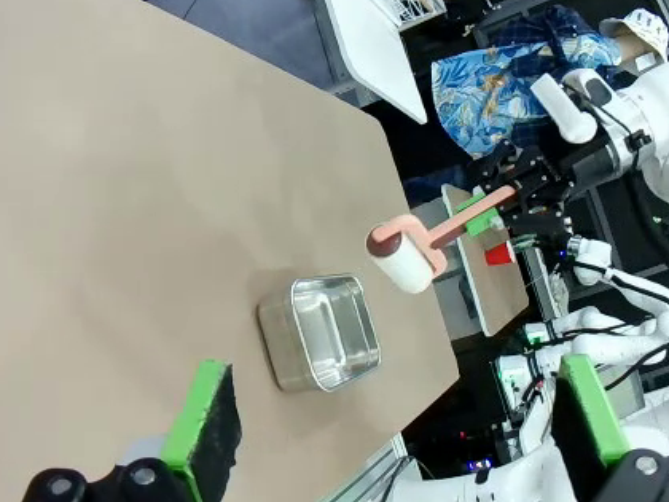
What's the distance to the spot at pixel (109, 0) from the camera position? Roughly 54.7 cm
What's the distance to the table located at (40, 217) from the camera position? Roughly 41.1 cm
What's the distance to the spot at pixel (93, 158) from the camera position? Roughly 47.8 cm
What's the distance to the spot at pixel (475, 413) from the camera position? Roughly 200.7 cm
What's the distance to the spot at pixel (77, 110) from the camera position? Roughly 47.5 cm
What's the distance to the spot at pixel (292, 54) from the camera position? Roughly 284.9 cm
